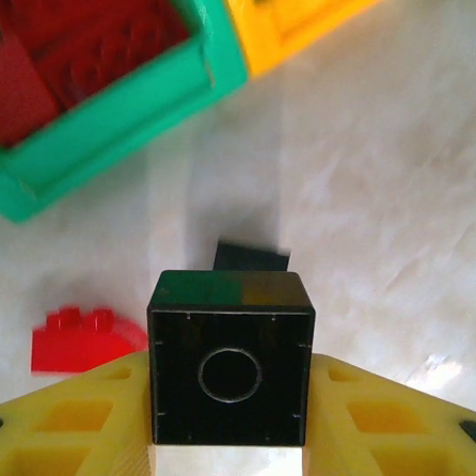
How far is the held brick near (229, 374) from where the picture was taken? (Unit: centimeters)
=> 8.2cm.
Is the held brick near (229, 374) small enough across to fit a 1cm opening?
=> No.
